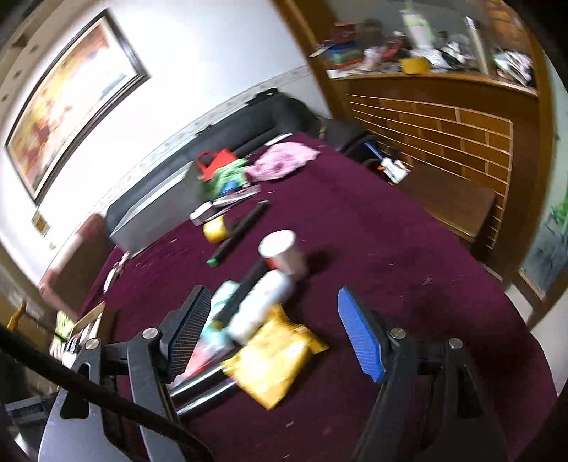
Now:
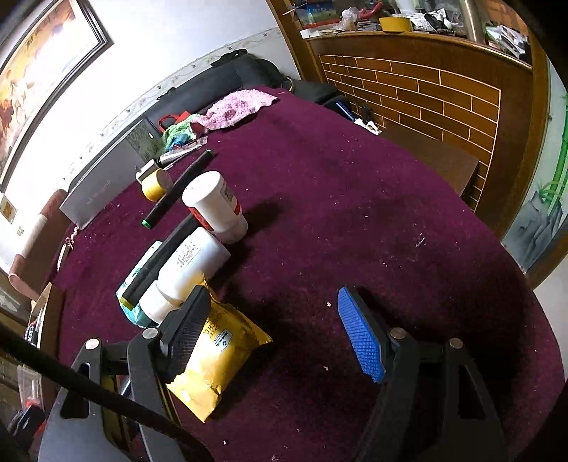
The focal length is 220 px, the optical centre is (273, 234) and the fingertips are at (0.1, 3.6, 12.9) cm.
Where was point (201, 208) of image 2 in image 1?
[276, 258]
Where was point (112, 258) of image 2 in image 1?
[173, 287]
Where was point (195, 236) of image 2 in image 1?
[268, 277]
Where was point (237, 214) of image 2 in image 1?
[302, 261]
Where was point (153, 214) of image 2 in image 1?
[218, 255]
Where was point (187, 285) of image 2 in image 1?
[266, 312]
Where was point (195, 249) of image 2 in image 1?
[272, 287]
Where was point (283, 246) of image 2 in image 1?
[334, 283]
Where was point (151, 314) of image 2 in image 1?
[235, 334]
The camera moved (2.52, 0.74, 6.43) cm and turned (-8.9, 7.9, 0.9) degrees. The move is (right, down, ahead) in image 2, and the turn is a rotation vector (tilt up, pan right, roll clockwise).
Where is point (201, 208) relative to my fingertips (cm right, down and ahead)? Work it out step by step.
Match in image 1: (276, 258)
Lens distortion: too large to triangulate
Estimated depth: about 14.5 cm
Right of the camera: about -5.0 cm
Down from the camera: about -1.8 cm
Offset = (right, down, depth) - fingertips = (-5.0, -1.8, 14.5) - (0.1, 3.6, 12.9) = (-5.1, -5.4, 1.6) cm
Between the fingers? no
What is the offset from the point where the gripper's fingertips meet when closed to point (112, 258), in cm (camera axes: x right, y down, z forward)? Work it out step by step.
Match in image 1: (173, 287)
Lens distortion: too large to triangulate
Estimated depth: about 25.5 cm
Right of the camera: about -23.3 cm
Down from the camera: about 3.5 cm
Offset = (right, down, depth) - fingertips = (-23.3, 3.5, 25.5) - (0.1, 3.6, 12.9) = (-23.4, -0.1, 12.6) cm
Between the fingers? no
